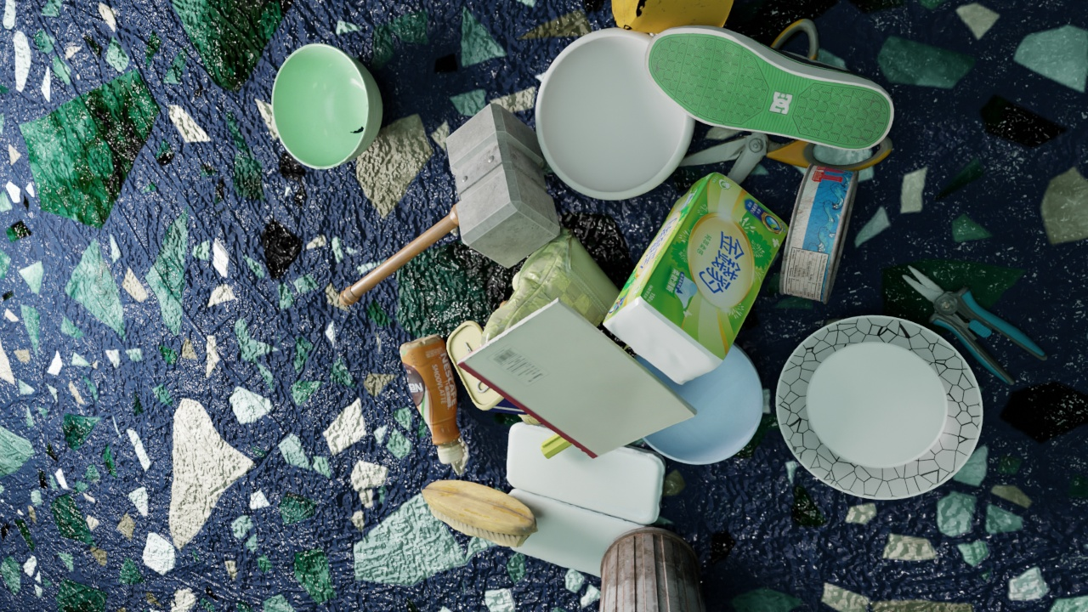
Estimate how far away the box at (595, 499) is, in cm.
98.1
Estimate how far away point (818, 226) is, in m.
0.731
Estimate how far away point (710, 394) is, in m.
0.825
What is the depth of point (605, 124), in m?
0.813
